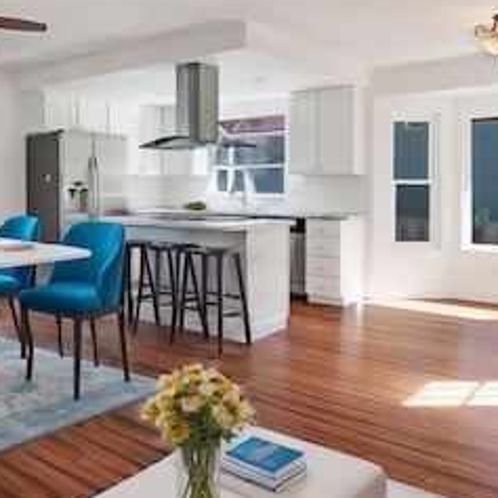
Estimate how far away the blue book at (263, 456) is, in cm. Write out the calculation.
Endpoints: (233, 445), (299, 461)
Physical span ≈ 20.6 cm
Span in the image = √((299 - 233)² + (461 - 445)²) = 68 px
Focal length ≈ 600 px
Depth = focal length · physical span / span in the image = 600 · 20.6 / 68 = 181.8 cm
